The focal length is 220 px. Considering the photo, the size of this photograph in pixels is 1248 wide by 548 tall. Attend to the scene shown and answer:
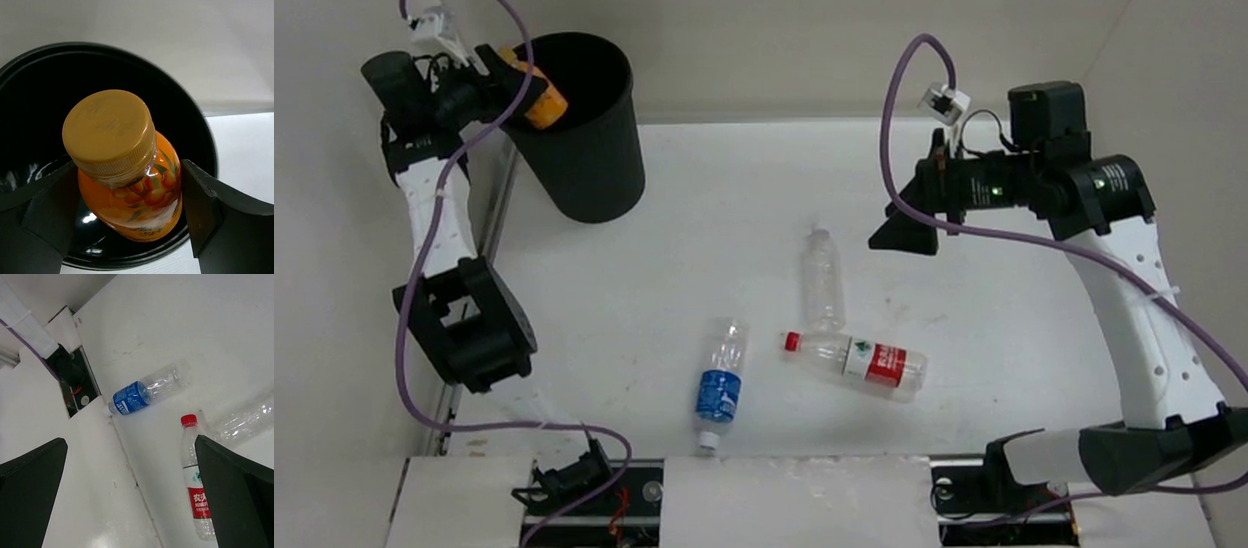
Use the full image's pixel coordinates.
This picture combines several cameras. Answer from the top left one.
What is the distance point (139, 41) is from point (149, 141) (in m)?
0.345

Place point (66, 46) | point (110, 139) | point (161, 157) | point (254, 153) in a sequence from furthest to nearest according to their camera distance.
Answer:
point (254, 153) > point (66, 46) > point (161, 157) > point (110, 139)

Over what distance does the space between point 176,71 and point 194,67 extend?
0.142ft

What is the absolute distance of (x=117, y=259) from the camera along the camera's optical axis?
0.566 ft

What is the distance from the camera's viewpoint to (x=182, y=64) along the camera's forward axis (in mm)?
485

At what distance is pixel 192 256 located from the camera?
1.510ft

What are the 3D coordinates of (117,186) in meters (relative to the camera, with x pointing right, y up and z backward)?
(-0.009, -0.023, -0.106)

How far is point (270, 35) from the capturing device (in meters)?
0.487

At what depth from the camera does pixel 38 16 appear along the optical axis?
0.305 metres

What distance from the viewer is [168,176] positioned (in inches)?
4.67

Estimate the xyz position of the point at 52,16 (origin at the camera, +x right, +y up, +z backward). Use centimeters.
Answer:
(-11.6, 16.5, -31.0)

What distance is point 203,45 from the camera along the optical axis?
0.451 metres

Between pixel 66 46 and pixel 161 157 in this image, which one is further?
pixel 66 46

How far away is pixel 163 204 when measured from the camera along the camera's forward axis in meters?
0.119

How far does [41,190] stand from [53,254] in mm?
28

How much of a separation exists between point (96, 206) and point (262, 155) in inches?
28.55

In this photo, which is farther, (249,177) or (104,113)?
(249,177)
